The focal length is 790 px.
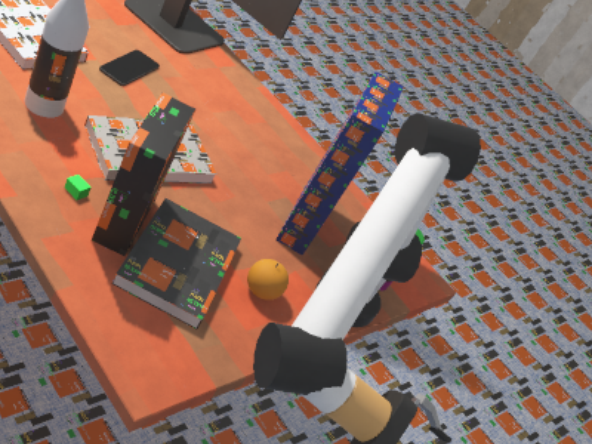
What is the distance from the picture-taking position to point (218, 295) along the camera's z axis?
130.3 centimetres

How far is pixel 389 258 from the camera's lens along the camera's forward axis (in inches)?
44.91

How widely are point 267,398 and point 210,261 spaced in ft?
2.966

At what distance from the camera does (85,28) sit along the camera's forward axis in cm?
134.1

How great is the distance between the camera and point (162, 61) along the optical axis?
1.743m

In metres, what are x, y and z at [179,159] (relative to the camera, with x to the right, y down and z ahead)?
(-0.217, -0.119, 1.476)

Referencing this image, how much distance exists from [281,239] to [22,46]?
0.640 m

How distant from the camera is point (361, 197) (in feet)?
5.566

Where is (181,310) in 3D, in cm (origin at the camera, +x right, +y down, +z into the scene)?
(-17.7, 13.7, 121.5)

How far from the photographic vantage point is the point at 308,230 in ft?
4.717

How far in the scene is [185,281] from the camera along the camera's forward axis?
4.118 ft

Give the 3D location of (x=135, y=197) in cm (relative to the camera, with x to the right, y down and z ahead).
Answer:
(-24.5, -3.8, 119.3)

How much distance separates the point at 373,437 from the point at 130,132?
2.406 feet

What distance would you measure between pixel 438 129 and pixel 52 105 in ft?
2.263

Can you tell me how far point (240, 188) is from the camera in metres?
1.536

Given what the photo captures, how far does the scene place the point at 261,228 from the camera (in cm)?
147.7
